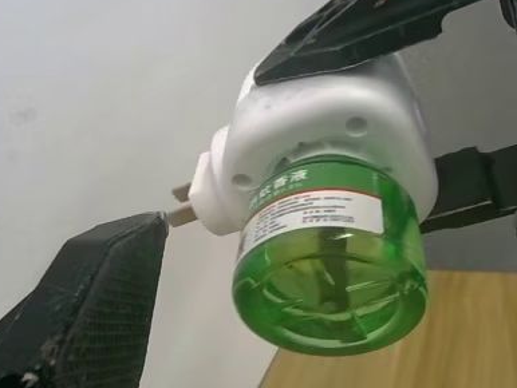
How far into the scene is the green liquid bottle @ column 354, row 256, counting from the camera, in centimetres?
10.6 centimetres
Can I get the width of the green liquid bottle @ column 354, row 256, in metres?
0.039 metres
